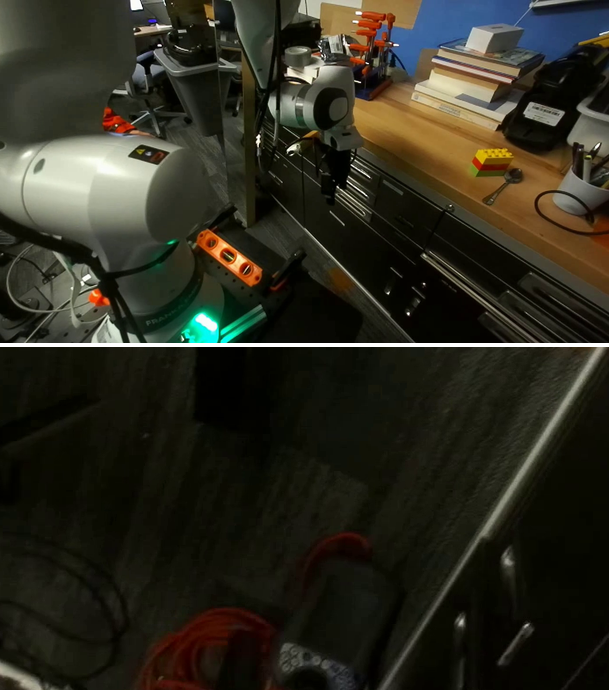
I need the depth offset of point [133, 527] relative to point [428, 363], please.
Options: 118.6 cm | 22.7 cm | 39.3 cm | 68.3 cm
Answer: 22.7 cm
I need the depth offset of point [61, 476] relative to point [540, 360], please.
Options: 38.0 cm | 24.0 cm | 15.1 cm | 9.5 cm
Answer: 24.0 cm
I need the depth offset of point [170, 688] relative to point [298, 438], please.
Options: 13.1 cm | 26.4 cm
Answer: 26.4 cm
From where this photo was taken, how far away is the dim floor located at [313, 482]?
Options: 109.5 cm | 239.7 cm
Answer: 109.5 cm
